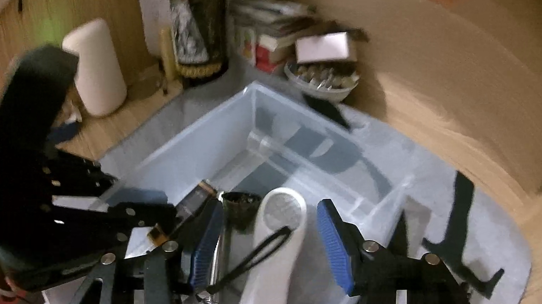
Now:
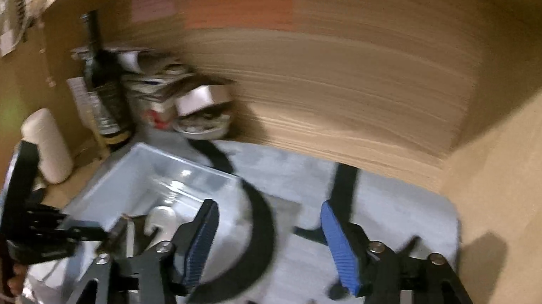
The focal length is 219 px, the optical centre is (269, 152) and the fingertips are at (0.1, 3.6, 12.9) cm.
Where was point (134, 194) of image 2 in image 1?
[224, 154]
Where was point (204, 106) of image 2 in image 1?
[334, 58]
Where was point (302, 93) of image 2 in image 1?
[441, 80]
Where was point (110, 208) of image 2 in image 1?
[186, 170]
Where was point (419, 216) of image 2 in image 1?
[508, 250]
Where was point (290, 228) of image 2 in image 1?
[420, 239]
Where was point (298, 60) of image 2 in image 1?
[447, 44]
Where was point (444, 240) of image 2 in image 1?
[518, 280]
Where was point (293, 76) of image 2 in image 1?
[438, 59]
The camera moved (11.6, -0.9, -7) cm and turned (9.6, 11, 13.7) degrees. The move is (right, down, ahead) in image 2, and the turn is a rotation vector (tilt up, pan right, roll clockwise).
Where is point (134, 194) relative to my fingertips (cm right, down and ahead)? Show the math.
Match in image 1: (224, 154)
Lens distortion: too large to triangulate
Depth ~ 26.8 cm
Right of the camera ~ -19.3 cm
Down from the camera ~ 6.1 cm
Offset = (right, down, depth) - fingertips = (-19.3, 6.1, 26.8) - (0.1, 3.6, 12.9) = (-19.4, 2.5, 13.9) cm
Between the fingers? no
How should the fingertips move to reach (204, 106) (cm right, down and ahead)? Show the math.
Match in image 1: (334, 58)
Lens distortion: too large to triangulate
Depth ~ 34.8 cm
Right of the camera ~ -10.8 cm
Down from the camera ~ -7.6 cm
Offset = (right, down, depth) - fingertips = (-10.8, -7.6, 34.8) - (0.1, 3.6, 12.9) = (-10.9, -11.2, 21.9) cm
Between the fingers? no
